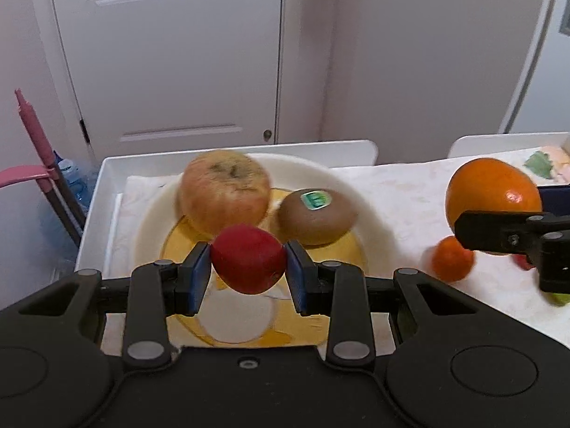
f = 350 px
Q1. If the camera may only move in a straight line, which of the kiwi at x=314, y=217 or the red fruit at x=247, y=257 is the shorter trip to bump?
A1. the red fruit

Q2. Suppose a cable pulls the red fruit at x=247, y=257 and the kiwi toward the lens at the same speed. Does the kiwi arrive first?
A2. no

